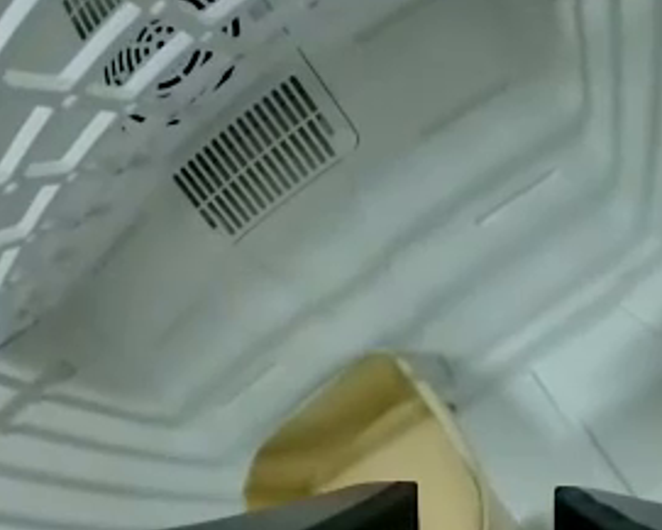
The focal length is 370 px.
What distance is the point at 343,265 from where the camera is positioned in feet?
0.73

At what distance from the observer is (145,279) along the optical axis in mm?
244

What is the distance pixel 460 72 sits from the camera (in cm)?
18.5

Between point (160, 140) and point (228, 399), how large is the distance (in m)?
0.17

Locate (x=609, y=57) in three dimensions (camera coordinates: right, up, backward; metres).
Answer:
(0.118, 0.105, -0.130)

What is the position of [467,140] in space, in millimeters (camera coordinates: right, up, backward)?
(71, 71, -193)

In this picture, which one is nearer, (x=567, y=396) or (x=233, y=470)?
(x=567, y=396)

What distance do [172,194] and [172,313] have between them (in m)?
0.07

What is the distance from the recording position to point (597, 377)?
156 millimetres

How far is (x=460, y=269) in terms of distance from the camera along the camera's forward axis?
0.697ft

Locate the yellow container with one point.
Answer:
(362, 462)

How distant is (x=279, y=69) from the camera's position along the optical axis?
198mm

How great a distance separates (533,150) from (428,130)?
6.1cm

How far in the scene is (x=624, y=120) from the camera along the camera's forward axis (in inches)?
5.71

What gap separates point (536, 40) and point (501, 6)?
2.6cm

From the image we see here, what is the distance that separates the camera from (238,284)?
0.776ft

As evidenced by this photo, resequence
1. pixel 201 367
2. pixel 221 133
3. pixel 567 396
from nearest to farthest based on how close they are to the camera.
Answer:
pixel 567 396, pixel 221 133, pixel 201 367
